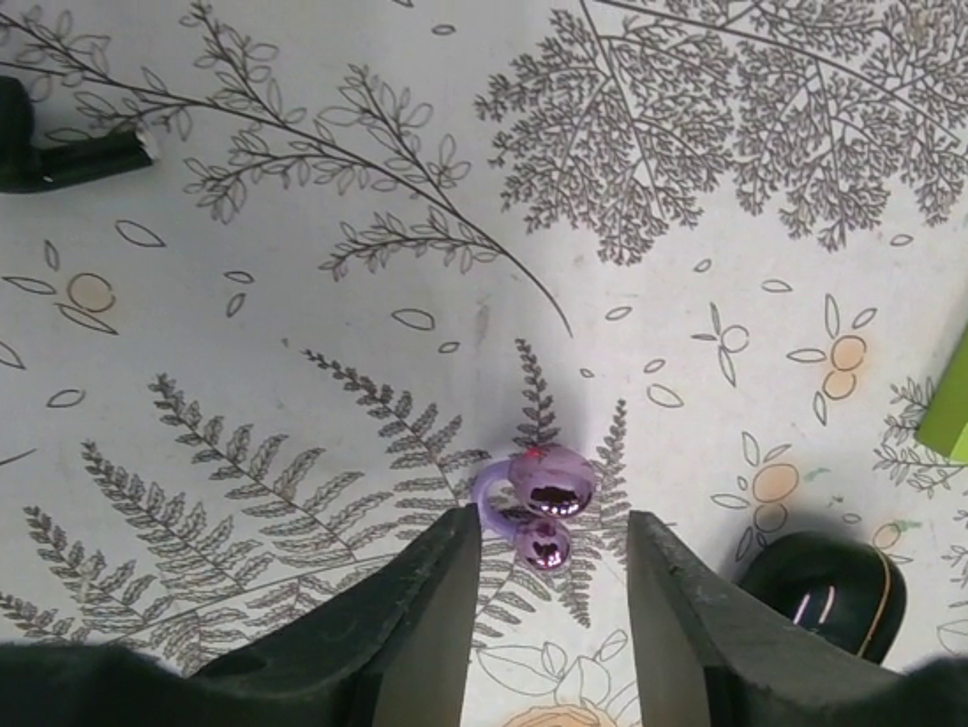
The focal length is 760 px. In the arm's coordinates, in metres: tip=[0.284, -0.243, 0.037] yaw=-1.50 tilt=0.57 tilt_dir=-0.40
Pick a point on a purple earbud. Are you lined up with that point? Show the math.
Purple earbud: pixel (549, 475)
Where the gripper would land: (530, 494)
Gap right in the picture ≈ 0.004 m
Gap up in the picture ≈ 0.004 m
Picture right, in the arm's axes = (cos(yaw), sin(yaw)) = (cos(-1.50), sin(-1.50)) = (0.071, -0.997)
Picture up, in the arm's axes = (-sin(yaw), cos(yaw)) = (0.997, 0.071)
Move = gap right · picture right + gap up · picture up = 0.004 · (0.071, -0.997) + 0.004 · (0.997, 0.071) = (0.004, -0.004) m
Goal = tip + move = (0.284, -0.243) + (0.004, -0.004) = (0.288, -0.247) m
Distance to move = √(0.004² + (-0.004)²) = 0.006 m
Lined up (within 0.02 m)? 0.006 < 0.02, so yes
